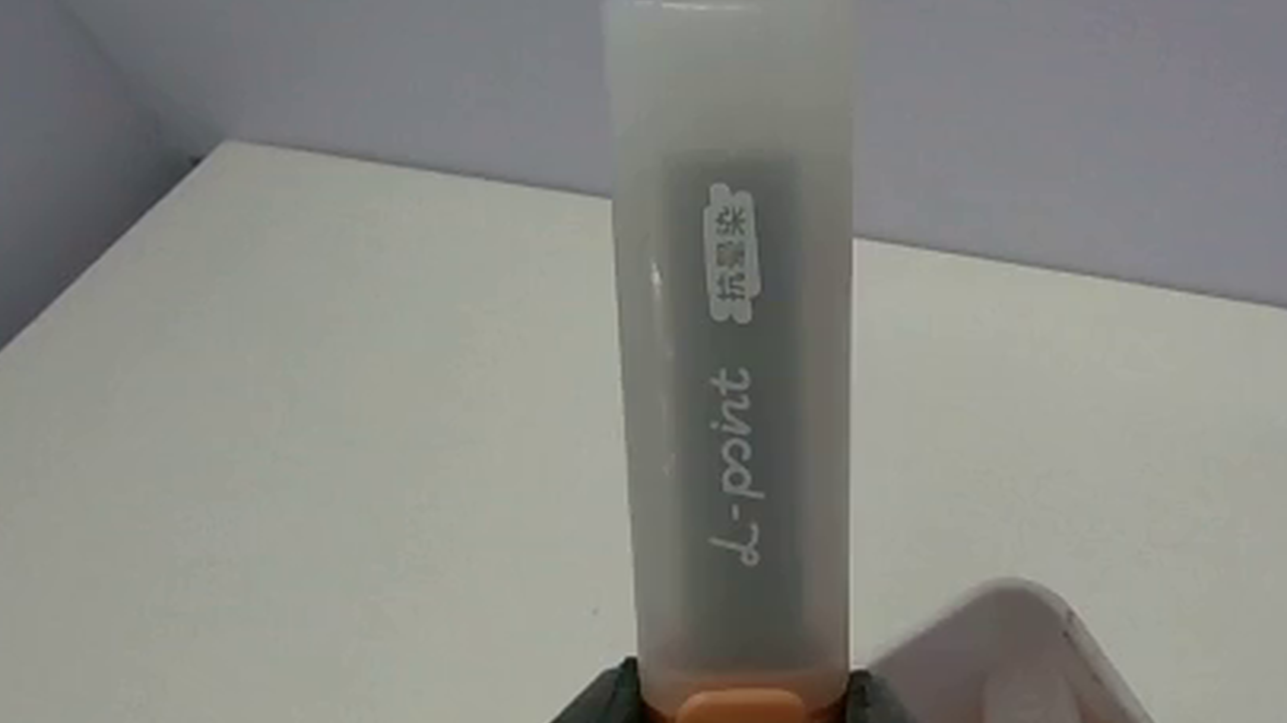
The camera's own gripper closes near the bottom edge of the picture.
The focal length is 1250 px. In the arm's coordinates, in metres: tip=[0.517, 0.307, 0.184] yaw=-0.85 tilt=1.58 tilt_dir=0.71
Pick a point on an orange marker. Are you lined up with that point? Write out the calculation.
Orange marker: pixel (733, 45)
Where the gripper would land if lowered vertically: (742, 705)
Gap right in the picture ≈ 0.021 m
Gap up in the picture ≈ 0.024 m
Picture right, in the arm's axes = (cos(yaw), sin(yaw)) = (cos(-0.85), sin(-0.85)) = (0.660, -0.751)
Picture up, in the arm's axes = (-sin(yaw), cos(yaw)) = (0.751, 0.660)
Move = gap right × picture right + gap up × picture up = 0.021 × (0.660, -0.751) + 0.024 × (0.751, 0.660) = (0.032, 0.000) m
Target = tip + move = (0.517, 0.307) + (0.032, 0.000) = (0.549, 0.307) m
Distance to move = √(0.032² + 0.000²) = 0.032 m
Lined up (within 0.02 m)? 0.032 ≥ 0.02, so no
